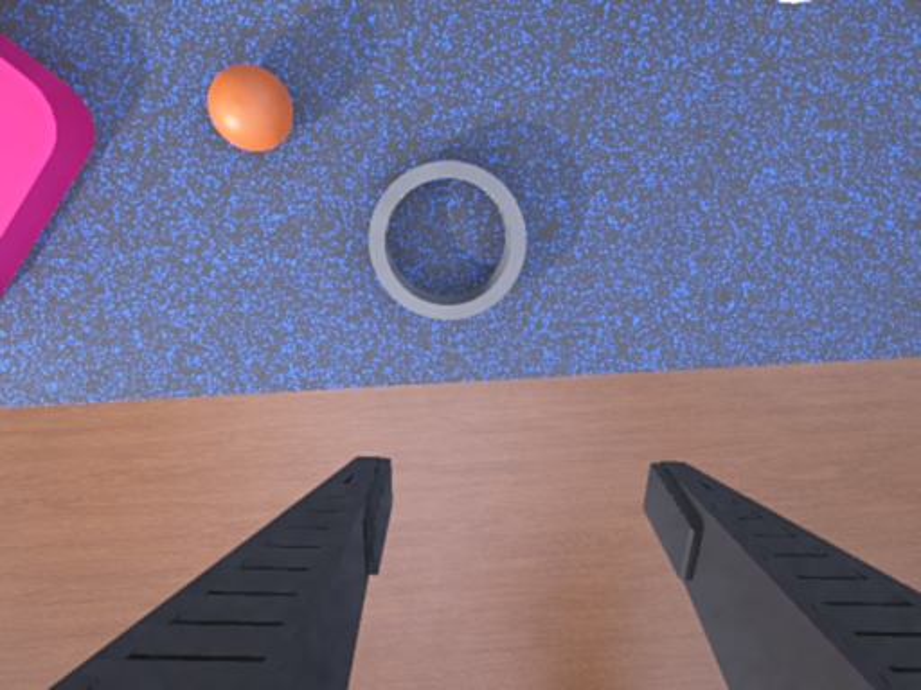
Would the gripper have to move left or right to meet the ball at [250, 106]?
Left.
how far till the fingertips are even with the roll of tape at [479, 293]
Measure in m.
0.243 m.
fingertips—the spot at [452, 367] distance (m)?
0.274 m.
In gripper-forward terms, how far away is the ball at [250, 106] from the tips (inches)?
8.3 in.
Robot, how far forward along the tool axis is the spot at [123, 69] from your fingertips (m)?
0.249 m.
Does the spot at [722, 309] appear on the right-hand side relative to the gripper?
Yep.
